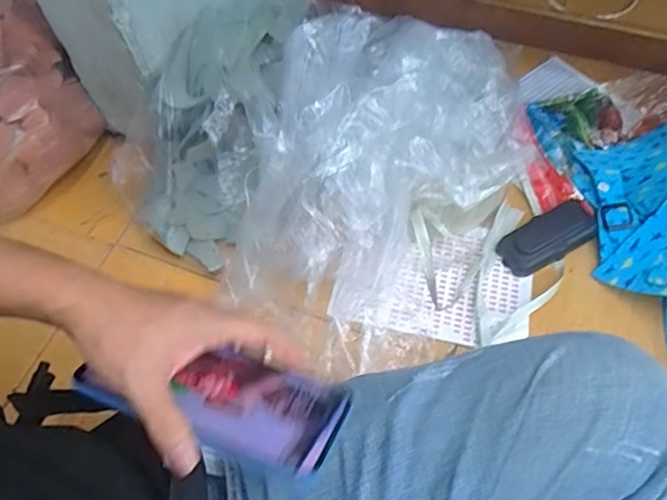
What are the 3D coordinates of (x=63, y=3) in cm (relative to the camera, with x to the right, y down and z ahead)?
(-27.4, -25.0, 58.1)

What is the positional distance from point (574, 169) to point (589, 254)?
107 millimetres

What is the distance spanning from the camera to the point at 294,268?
59.4 cm

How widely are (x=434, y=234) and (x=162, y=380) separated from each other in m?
0.39

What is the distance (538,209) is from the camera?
669 millimetres

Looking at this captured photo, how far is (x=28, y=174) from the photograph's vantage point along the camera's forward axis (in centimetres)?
64.0

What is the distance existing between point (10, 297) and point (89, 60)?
1.312 feet

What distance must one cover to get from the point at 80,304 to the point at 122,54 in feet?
1.22

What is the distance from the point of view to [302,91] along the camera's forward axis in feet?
2.05

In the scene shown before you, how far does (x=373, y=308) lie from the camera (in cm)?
58.3

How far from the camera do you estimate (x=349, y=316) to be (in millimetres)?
606

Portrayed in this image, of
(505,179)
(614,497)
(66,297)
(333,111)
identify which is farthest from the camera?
(505,179)

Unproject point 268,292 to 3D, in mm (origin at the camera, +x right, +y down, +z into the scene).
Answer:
(-67, 44, 599)

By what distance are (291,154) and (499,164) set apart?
0.22 metres

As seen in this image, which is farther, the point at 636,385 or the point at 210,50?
the point at 210,50

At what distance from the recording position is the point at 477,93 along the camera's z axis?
0.60m

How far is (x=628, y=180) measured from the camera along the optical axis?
0.66 metres

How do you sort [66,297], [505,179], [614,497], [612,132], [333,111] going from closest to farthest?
[66,297], [614,497], [333,111], [505,179], [612,132]

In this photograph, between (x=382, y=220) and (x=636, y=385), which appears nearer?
(x=636, y=385)

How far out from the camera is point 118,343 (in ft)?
1.09

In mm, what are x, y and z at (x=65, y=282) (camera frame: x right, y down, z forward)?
(-153, 19, 328)

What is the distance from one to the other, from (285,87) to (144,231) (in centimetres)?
23.3
